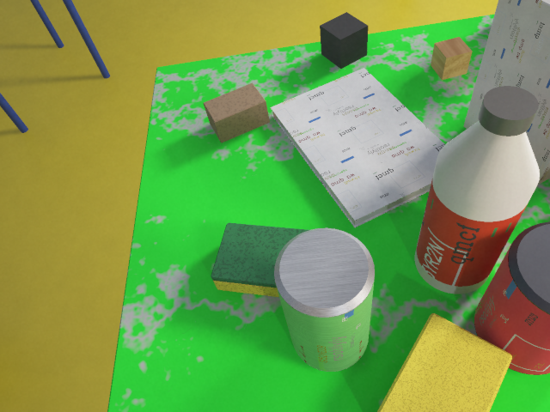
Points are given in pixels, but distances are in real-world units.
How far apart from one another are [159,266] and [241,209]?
104mm

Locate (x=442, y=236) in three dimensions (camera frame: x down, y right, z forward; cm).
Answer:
(2.3, 12.8, 34.5)

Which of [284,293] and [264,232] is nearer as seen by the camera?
[284,293]

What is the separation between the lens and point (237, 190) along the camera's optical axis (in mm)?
501

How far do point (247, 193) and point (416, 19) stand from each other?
1597mm

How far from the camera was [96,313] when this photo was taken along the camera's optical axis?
1.197 meters

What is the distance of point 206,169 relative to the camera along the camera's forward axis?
1.729 feet

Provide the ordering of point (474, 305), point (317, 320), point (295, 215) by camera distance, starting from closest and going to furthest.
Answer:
1. point (317, 320)
2. point (474, 305)
3. point (295, 215)

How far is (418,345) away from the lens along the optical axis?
0.343 metres

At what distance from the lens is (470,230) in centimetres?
32.0

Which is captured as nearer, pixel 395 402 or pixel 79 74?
pixel 395 402

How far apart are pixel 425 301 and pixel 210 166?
0.917 feet

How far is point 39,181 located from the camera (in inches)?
59.98

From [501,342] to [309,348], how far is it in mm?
143

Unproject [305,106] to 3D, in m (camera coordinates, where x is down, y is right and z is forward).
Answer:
(-0.121, 0.037, 0.549)

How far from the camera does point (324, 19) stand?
73.75 inches

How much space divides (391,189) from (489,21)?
0.341 metres

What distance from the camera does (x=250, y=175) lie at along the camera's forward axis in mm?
513

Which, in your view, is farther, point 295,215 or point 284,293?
point 295,215

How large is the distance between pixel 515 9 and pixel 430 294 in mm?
255

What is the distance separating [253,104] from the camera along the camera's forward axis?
53.1cm

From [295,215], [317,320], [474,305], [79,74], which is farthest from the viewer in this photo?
[79,74]

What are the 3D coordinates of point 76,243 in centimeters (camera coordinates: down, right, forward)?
(11.2, -59.2, 134.6)
